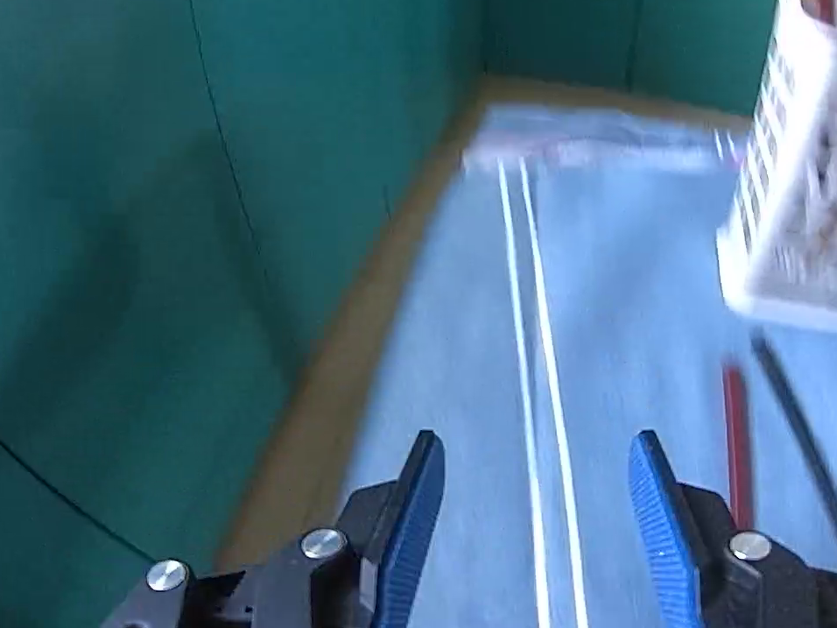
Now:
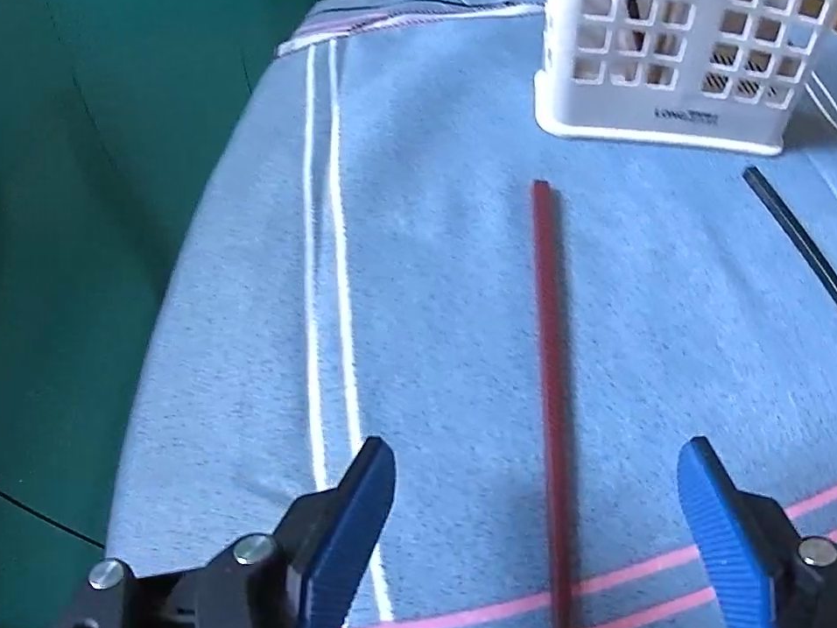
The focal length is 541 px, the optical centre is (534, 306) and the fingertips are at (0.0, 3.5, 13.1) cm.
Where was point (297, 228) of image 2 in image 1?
[512, 377]
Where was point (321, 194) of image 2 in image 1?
[533, 344]
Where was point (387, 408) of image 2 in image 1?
[606, 567]
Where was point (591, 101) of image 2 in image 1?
[778, 284]
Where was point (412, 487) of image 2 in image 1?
out of view
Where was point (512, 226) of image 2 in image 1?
[707, 401]
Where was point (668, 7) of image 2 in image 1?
out of view
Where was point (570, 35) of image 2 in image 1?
[775, 227]
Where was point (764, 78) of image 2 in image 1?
out of view
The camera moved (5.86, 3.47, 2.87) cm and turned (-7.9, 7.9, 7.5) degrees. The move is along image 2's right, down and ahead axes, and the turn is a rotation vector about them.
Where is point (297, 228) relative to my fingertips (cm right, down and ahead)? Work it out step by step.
Same point in image 1: (512, 377)
Lens distortion: too large to triangulate
Depth by eye: about 21.0 cm
Right of the camera: about -10.0 cm
Down from the camera: about -3.3 cm
Offset = (right, down, depth) - fingertips = (-10.0, -3.3, 21.0) - (0.0, 3.5, 13.1) = (-10.0, -6.8, 7.9) cm
Between the fingers? no
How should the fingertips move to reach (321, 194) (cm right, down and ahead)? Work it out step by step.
Same point in image 1: (533, 344)
Lens distortion: too large to triangulate
Depth by eye: about 22.3 cm
Right of the camera: about -9.4 cm
Down from the camera: about -5.0 cm
Offset = (right, down, depth) - fingertips = (-9.4, -5.0, 22.3) - (0.0, 3.5, 13.1) = (-9.4, -8.5, 9.2) cm
Between the fingers? no
